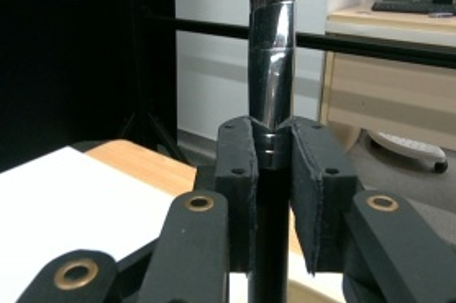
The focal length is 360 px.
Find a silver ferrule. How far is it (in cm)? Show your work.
Location: (271, 33)
Edges: (267, 168), (273, 4)
Apparent size = √((273 − 267)² + (168 − 4)²) = 164 px
Real size ≈ 3.8 cm
Depth = focal length × real size ÷ apparent size = 360 × 3.8 ÷ 164 = 8.3 cm
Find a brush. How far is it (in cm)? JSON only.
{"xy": [271, 56], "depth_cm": 8.2}
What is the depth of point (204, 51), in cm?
171.1
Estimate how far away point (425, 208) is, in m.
1.469
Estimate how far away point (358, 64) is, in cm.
130.5
